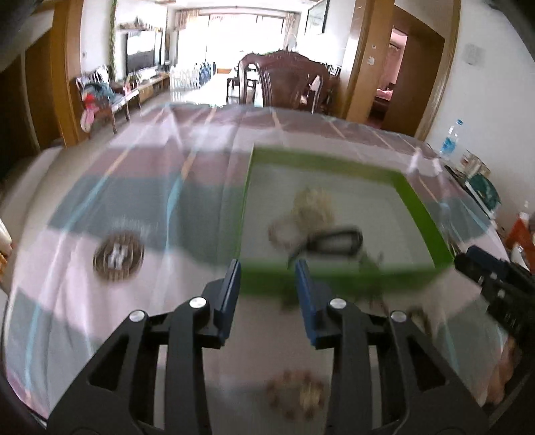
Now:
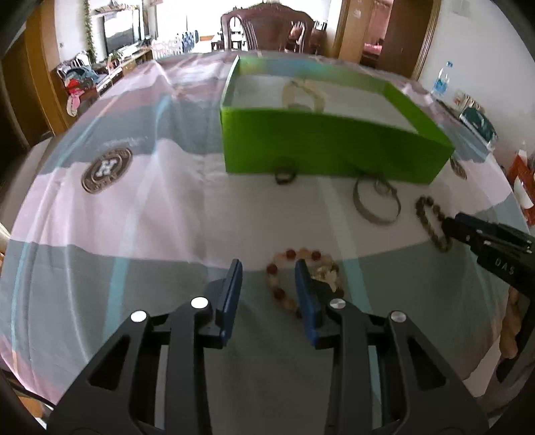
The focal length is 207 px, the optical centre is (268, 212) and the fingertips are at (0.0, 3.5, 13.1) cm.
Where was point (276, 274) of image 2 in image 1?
[273, 390]
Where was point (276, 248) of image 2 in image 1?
[276, 370]
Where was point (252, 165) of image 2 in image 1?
[258, 288]
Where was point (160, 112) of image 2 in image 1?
[171, 199]
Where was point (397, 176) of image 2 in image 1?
[393, 286]
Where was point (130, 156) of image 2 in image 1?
[141, 253]
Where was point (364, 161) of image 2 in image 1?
[364, 280]
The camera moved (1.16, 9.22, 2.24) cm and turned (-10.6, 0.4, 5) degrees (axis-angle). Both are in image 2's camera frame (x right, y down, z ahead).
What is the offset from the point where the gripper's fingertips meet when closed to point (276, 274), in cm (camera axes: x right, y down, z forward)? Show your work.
Match in image 1: (273, 390)
Lens distortion: too large to triangulate
Depth by eye ≈ 14.8 cm
Right of the camera ≈ 0.6 cm
Down from the camera ≈ 4.6 cm
From the fingertips = (right, down, depth) - fingertips = (0.6, 4.6, 14.8) - (0.0, 3.5, 13.1) = (0.6, 1.1, 1.7) cm
Would closing now pinch that exact spot? maybe
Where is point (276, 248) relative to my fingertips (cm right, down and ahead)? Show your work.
Match in image 1: (276, 370)
Lens distortion: too large to triangulate
Depth by eye ≈ 16.1 cm
Right of the camera = (x - centre x) × depth / focal length = (276 - 268) × 16.1 / 207 = 0.6 cm
Down from the camera = (y - centre y) × depth / focal length = (248 - 212) × 16.1 / 207 = 2.8 cm
From the fingertips = (right, down, depth) - fingertips = (0.6, 2.8, 16.1) - (0.0, 3.5, 13.1) = (0.6, -0.7, 3.0) cm
Would closing now pinch that exact spot? no
